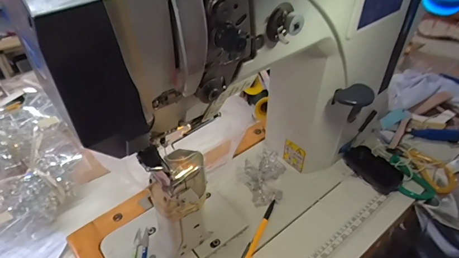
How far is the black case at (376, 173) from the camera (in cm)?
63.4
